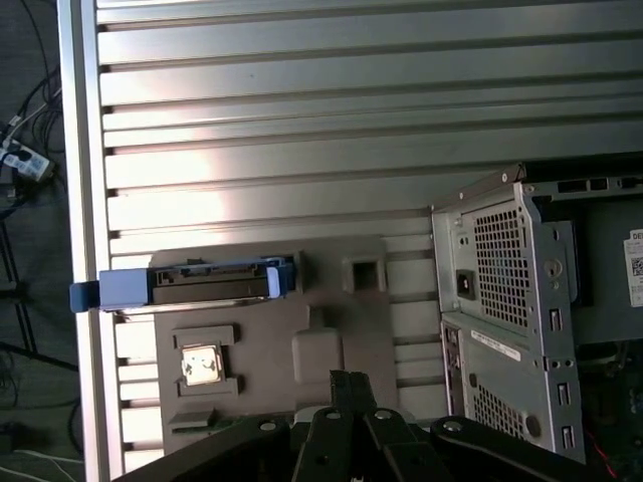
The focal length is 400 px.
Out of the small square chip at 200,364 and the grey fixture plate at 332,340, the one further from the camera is the small square chip.
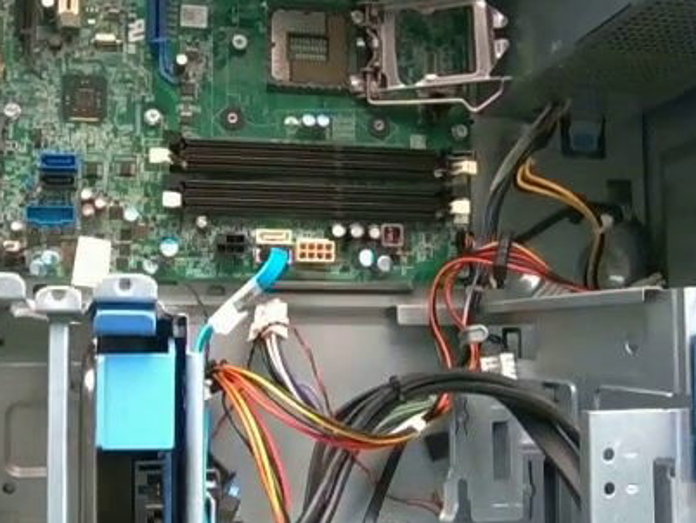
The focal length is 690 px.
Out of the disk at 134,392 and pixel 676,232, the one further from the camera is pixel 676,232.
